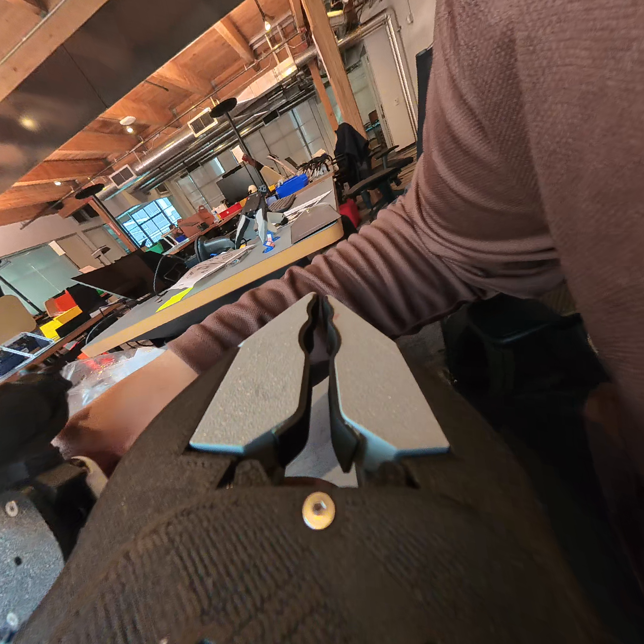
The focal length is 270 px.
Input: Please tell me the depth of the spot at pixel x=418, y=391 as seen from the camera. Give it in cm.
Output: Approx. 7.9 centimetres
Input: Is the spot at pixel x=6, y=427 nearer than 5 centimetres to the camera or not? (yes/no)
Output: No
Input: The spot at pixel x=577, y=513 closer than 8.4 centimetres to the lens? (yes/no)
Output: No
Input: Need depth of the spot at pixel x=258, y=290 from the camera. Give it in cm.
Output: Approx. 23.0 centimetres
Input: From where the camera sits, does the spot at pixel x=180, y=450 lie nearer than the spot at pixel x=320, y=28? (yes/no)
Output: Yes
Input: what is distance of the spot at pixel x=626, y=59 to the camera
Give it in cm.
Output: Approx. 7.8 centimetres
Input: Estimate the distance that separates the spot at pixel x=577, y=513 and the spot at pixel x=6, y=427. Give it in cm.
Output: Approx. 33.2 centimetres
